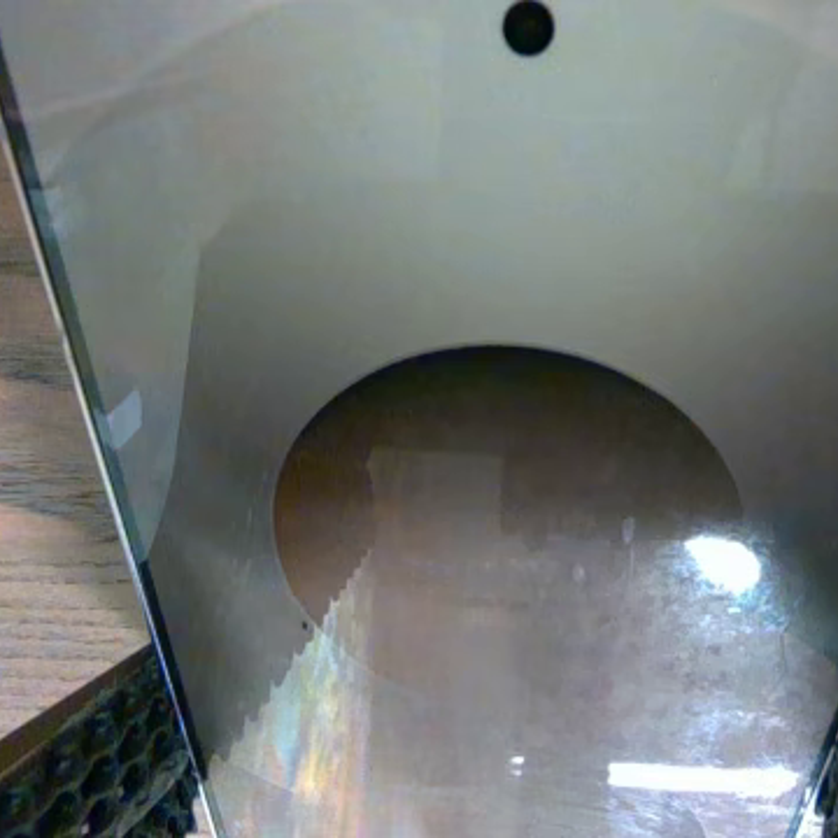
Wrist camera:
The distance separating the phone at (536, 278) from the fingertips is 5.5 cm.
